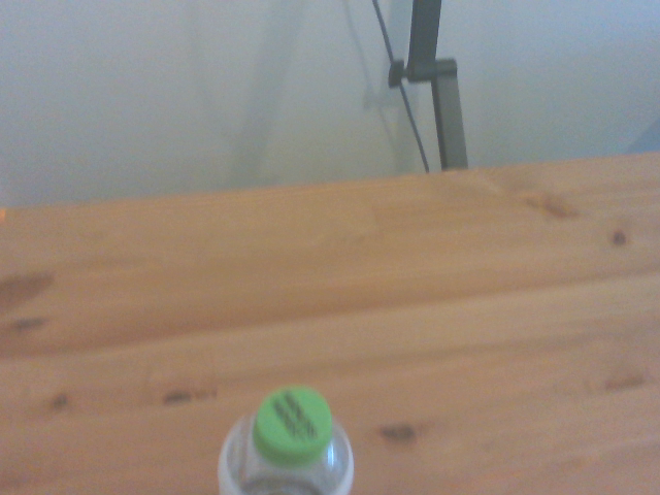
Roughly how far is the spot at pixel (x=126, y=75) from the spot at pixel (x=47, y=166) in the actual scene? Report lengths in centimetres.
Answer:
18.7
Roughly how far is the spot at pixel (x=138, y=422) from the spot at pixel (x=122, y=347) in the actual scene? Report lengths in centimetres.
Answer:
6.5
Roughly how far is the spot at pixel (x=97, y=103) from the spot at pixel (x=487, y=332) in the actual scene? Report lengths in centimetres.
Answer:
62.1
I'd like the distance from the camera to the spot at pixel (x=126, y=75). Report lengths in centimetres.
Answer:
83.3
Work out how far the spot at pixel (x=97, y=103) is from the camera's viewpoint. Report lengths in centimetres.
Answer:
85.1
